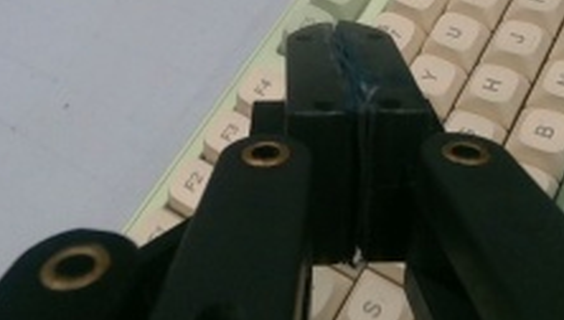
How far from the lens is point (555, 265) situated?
0.179 ft

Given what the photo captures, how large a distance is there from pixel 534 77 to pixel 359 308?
0.290 ft

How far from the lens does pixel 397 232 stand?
0.280ft

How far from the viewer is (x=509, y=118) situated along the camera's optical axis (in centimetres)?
16.1

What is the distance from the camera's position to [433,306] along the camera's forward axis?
0.07 metres

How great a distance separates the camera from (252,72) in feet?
0.60

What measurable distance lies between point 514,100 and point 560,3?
0.129ft

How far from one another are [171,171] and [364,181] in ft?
0.35

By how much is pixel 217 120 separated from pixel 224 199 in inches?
4.49

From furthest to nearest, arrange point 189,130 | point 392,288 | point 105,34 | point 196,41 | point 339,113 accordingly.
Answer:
point 105,34 → point 196,41 → point 189,130 → point 392,288 → point 339,113

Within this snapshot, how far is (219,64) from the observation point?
0.24 metres

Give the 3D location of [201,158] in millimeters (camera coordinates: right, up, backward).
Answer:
(-25, 1, -179)

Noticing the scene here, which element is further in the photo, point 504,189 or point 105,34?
point 105,34

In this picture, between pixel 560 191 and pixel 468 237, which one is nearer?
pixel 468 237

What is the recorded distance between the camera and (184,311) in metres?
0.05

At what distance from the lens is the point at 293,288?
0.05 m

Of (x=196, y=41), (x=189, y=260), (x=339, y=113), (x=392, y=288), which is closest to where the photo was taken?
(x=189, y=260)

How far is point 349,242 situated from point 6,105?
24.1 centimetres

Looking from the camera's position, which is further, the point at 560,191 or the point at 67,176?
the point at 67,176

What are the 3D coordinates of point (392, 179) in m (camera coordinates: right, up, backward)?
(0.016, -0.003, -0.082)

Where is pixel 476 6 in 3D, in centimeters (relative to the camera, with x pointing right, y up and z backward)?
(6.5, 5.1, -17.8)

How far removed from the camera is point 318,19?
0.617 feet

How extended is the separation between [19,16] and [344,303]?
256 mm
